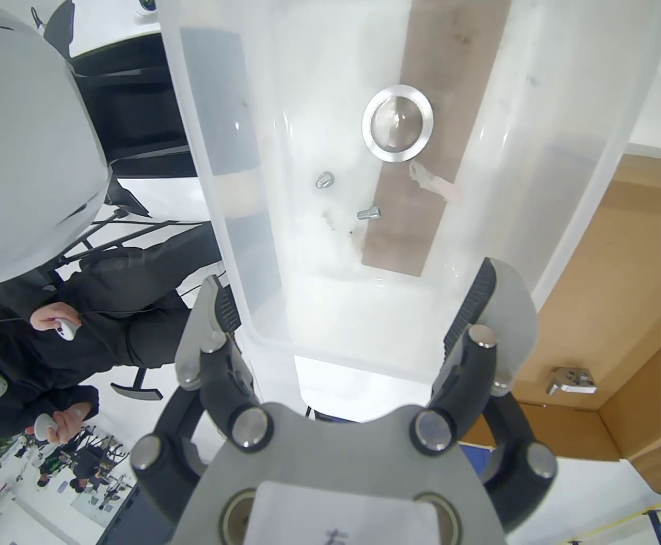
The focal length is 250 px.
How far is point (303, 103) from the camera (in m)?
0.19
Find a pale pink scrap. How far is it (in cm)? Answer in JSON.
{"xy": [434, 183], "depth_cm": 20.5}
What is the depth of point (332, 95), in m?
0.18
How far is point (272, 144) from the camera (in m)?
0.21
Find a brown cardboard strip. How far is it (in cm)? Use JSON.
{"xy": [413, 216], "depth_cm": 22.3}
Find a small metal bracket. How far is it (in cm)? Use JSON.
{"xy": [570, 380], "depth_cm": 26.7}
